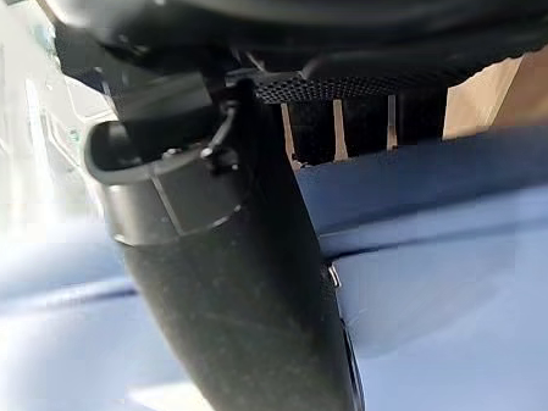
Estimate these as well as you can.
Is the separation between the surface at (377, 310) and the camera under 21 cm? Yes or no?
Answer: yes
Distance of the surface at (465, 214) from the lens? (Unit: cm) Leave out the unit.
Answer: 7.9
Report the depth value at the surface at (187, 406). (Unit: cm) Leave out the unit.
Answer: 14.4
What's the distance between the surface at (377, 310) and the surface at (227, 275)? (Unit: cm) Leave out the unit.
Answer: 5.3
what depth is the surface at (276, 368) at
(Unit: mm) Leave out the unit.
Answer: 74
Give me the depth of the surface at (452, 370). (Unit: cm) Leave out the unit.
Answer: 11.8
